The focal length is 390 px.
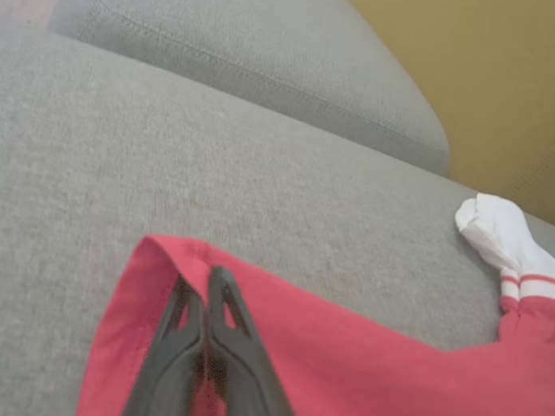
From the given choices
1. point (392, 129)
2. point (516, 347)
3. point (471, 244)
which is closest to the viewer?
point (516, 347)

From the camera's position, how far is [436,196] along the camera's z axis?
0.321 m

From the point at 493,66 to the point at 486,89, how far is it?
1.44 inches

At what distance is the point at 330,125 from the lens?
50.3 cm

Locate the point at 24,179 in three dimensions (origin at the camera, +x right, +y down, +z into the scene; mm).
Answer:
(-91, -11, 130)

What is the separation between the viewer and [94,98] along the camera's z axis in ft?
0.623

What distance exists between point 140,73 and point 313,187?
0.126 meters

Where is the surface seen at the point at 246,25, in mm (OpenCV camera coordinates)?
(-37, -208, 466)

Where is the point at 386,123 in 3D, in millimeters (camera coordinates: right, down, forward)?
(135, -106, 541)

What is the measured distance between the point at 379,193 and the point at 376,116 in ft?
0.942

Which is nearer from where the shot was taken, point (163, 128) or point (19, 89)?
point (19, 89)

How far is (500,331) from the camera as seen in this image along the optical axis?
0.212 meters

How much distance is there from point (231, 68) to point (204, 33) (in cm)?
4.6

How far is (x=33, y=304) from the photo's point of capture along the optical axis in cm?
10.1

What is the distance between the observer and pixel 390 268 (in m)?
0.207

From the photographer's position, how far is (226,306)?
9.0 cm

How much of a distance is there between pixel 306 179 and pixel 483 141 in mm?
506

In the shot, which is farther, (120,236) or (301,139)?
(301,139)

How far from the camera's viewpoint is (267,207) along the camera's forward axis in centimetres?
19.2

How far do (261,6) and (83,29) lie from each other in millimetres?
228

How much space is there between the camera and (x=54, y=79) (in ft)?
0.608

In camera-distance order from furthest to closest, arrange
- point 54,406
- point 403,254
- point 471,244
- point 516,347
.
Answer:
point 471,244 > point 403,254 > point 516,347 > point 54,406
